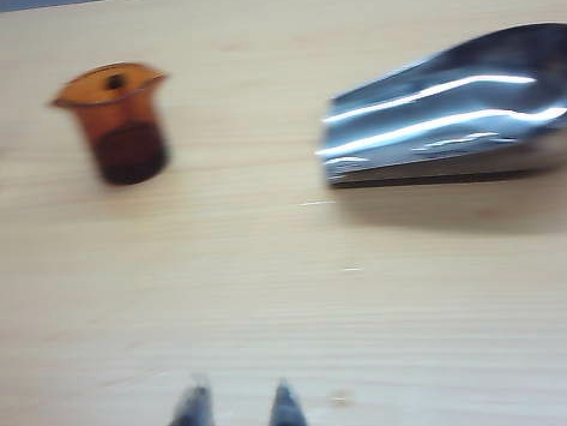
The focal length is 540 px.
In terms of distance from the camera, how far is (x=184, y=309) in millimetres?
273

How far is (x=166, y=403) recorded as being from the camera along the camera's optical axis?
0.771 feet

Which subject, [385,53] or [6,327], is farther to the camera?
[385,53]

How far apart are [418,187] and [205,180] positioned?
13.5 centimetres

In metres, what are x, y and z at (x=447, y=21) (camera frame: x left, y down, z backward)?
(-0.152, -0.177, -0.494)

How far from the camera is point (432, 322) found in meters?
0.246

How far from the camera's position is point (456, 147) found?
0.296 meters

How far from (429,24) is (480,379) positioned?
1.198ft

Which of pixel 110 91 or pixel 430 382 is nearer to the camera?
pixel 430 382

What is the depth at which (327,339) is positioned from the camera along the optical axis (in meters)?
0.247

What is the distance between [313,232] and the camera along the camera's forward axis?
302 mm

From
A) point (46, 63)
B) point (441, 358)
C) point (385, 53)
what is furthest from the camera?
point (46, 63)

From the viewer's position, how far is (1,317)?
287 millimetres

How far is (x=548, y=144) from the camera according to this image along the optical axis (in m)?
0.276

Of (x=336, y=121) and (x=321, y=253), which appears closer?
(x=321, y=253)

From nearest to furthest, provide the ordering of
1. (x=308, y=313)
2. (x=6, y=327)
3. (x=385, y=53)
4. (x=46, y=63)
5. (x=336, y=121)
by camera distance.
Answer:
(x=308, y=313)
(x=6, y=327)
(x=336, y=121)
(x=385, y=53)
(x=46, y=63)

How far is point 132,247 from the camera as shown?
31.4cm

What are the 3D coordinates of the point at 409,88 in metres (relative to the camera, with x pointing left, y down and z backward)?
(-0.082, -0.081, -0.351)

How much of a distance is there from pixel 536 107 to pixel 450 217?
3.41 inches

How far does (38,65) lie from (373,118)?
37.7cm

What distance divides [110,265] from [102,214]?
1.97 inches

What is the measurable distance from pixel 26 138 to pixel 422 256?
0.324 m

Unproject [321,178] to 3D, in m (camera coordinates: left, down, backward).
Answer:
(-0.024, -0.022, -0.339)
